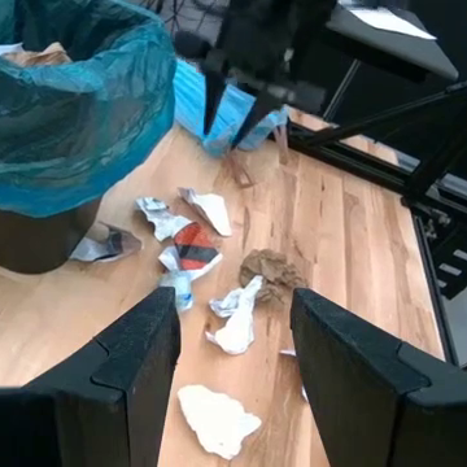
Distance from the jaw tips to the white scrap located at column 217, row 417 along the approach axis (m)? 0.207 m
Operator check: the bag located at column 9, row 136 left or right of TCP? Left
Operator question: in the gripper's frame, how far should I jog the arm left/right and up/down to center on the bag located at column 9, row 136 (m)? 0.138 m to the left, 0.023 m up
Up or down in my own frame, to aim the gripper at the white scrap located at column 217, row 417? Down
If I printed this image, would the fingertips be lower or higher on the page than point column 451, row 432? Higher
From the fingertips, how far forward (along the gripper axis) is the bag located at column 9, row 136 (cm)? 19.1 cm
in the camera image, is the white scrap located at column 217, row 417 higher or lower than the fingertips Lower
